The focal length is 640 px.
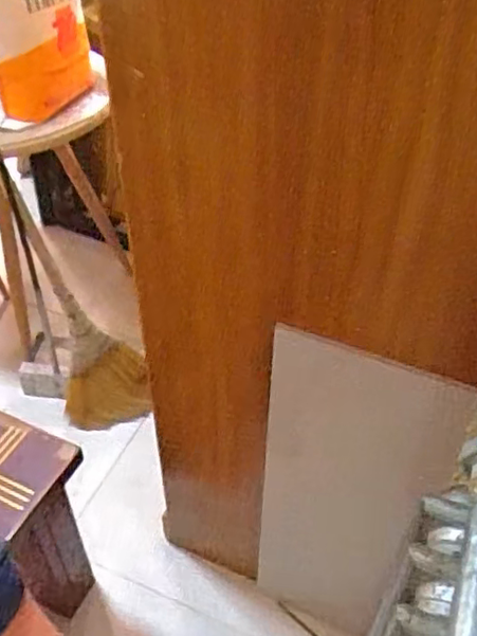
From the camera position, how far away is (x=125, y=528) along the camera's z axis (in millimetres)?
1402

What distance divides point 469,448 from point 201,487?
2.827ft

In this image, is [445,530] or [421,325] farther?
[421,325]

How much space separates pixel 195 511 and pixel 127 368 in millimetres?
389

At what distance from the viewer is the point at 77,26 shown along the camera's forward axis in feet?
3.971

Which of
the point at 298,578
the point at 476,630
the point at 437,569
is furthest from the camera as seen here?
the point at 298,578

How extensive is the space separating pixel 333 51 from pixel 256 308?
546mm

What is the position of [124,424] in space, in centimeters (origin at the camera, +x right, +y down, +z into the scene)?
(-27.2, 25.3, 156.3)

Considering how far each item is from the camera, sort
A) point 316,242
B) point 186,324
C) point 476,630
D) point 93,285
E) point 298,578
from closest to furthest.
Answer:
point 476,630 < point 316,242 < point 186,324 < point 298,578 < point 93,285

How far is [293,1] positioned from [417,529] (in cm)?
49.0

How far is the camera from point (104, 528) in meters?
1.411

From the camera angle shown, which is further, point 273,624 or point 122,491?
point 122,491

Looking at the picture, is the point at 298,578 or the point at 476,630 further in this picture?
the point at 298,578

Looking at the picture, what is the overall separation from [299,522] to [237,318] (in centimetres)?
56.4

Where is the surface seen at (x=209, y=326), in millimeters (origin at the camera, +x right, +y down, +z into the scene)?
(-50, 14, 1127)

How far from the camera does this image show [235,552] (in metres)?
1.331

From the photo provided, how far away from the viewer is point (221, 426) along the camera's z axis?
1267mm

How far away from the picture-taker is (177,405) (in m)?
1.289

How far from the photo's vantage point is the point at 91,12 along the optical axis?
57.15 inches

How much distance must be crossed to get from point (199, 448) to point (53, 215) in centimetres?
110.5

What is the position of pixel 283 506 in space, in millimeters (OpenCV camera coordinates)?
(99, 405, 1420)

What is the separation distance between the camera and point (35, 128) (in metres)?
1.260

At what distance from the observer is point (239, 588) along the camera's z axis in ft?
4.261
